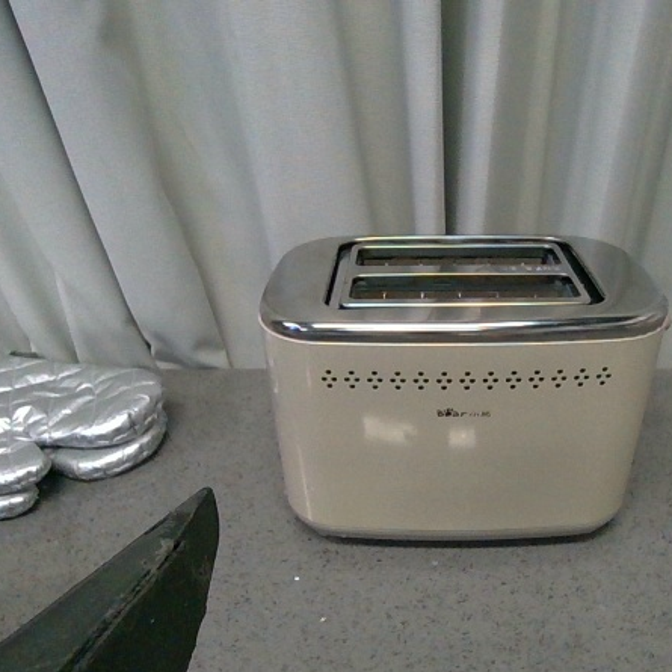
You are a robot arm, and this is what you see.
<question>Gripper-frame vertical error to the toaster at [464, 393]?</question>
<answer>You'd move 4.7 in down.</answer>
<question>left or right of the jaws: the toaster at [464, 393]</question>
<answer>Right, no doubt.</answer>
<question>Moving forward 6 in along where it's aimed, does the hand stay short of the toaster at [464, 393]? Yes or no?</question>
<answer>Yes.</answer>
